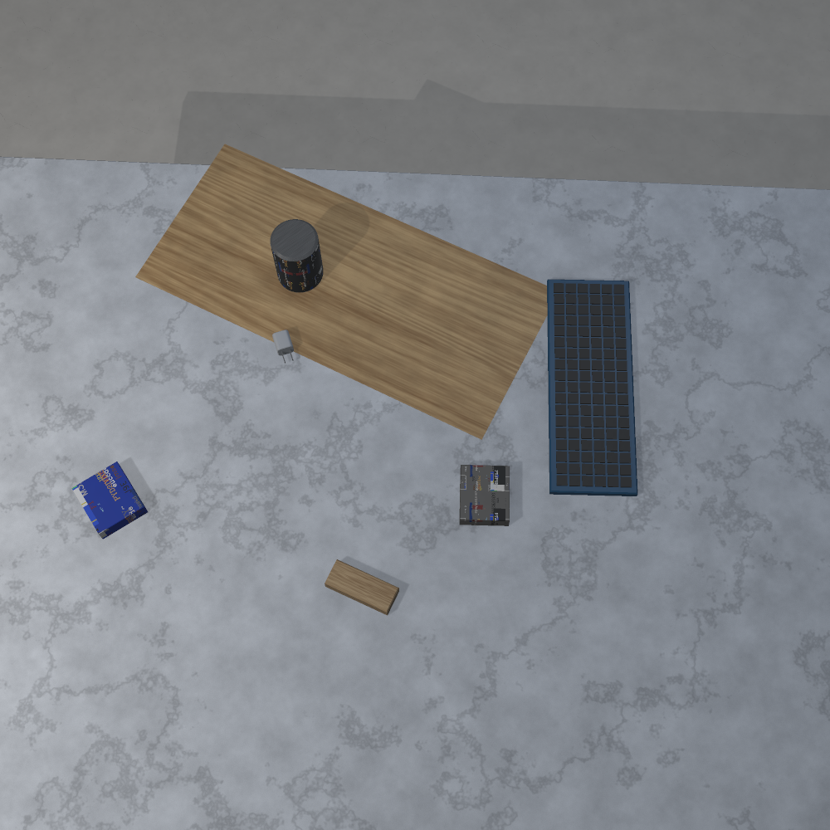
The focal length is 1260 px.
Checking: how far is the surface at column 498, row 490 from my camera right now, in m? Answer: 1.86
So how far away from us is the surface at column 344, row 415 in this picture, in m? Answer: 1.94
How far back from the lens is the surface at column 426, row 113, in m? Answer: 2.90
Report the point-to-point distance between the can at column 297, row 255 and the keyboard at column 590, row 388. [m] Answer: 0.49
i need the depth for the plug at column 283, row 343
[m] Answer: 1.96
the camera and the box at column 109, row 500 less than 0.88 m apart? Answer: Nope.
